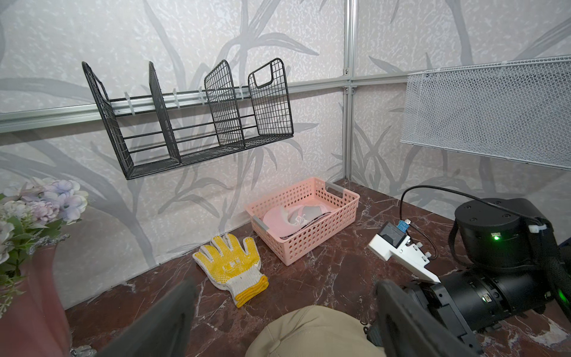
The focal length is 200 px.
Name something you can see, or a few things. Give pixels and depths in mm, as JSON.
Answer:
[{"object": "crown", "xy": [308, 334], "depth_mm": 252}]

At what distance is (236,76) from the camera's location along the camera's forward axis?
1.914 ft

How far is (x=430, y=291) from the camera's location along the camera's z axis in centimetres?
24.2

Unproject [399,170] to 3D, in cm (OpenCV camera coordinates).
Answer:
(43.5, -2.6, 75.5)

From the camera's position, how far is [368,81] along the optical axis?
736mm

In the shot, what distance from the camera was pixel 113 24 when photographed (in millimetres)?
416

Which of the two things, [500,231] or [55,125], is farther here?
[55,125]

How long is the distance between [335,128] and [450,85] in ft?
1.34

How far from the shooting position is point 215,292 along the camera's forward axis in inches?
17.97

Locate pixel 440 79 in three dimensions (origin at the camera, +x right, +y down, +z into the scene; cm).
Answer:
(41.1, -24.1, 52.8)

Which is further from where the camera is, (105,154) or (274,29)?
(274,29)

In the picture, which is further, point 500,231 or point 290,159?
point 290,159

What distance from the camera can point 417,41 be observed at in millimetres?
610

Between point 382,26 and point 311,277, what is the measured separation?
0.77 metres

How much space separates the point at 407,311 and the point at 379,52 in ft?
2.74

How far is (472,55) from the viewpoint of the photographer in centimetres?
52.3

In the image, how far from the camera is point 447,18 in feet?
1.78

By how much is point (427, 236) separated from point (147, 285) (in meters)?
0.73
